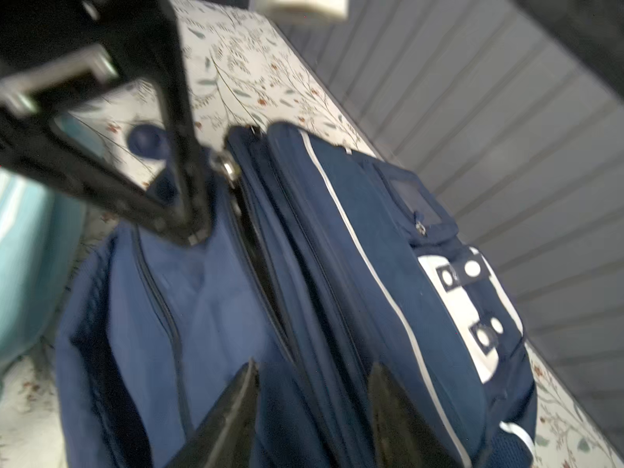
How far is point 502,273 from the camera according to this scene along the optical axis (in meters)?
0.469

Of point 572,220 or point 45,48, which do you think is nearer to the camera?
point 45,48

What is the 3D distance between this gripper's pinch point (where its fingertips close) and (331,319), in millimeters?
42

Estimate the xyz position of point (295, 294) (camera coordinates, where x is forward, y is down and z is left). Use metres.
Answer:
(0.131, 0.028, 0.008)

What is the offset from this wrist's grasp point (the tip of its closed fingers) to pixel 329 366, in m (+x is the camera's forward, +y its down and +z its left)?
(0.026, 0.008, -0.007)

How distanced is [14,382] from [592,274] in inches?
25.41

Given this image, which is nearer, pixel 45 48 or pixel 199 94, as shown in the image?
pixel 45 48

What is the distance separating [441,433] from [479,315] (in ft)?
0.604

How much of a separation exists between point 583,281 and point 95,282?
0.587 m

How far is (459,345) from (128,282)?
0.753 ft

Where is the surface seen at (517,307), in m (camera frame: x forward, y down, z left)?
(0.468, 0.123, -0.369)

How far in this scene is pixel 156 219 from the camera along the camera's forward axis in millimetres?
106

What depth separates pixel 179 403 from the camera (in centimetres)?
12.9

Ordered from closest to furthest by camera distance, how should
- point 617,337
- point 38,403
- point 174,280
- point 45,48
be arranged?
point 45,48 < point 174,280 < point 38,403 < point 617,337

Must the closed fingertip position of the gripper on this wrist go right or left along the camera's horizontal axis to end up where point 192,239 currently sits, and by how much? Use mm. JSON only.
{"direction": "left", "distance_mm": 54}

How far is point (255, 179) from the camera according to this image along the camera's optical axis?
0.504ft

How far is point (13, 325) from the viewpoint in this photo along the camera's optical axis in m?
0.145

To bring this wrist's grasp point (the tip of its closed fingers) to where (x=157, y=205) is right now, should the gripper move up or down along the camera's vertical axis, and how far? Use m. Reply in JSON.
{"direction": "up", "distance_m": 0.059}

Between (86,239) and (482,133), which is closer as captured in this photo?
(86,239)

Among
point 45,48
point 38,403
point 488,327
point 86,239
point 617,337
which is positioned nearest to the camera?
point 45,48

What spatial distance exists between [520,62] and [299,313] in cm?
47.0

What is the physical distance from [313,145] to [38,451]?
0.867 feet

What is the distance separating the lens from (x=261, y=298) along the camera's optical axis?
121 millimetres

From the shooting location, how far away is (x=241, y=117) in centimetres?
40.7

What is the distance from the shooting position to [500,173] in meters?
0.424

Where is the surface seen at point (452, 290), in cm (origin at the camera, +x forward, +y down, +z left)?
(28.7, 5.8, -15.4)

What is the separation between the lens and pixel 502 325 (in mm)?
295
